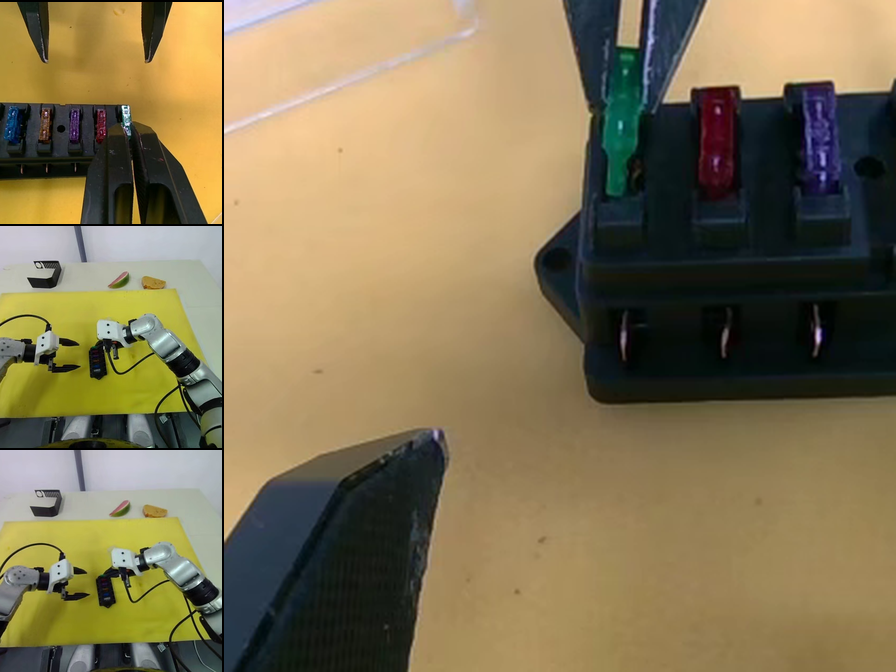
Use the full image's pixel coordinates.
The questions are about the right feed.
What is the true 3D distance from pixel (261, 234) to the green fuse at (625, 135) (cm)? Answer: 8.5 centimeters.
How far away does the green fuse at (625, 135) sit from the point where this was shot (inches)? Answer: 5.1 inches.
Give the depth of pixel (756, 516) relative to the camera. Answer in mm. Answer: 127 millimeters.
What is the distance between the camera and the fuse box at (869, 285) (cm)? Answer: 12.6 centimeters.
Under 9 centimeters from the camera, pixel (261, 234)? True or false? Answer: False.
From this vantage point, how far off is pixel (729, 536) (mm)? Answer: 126 millimeters.
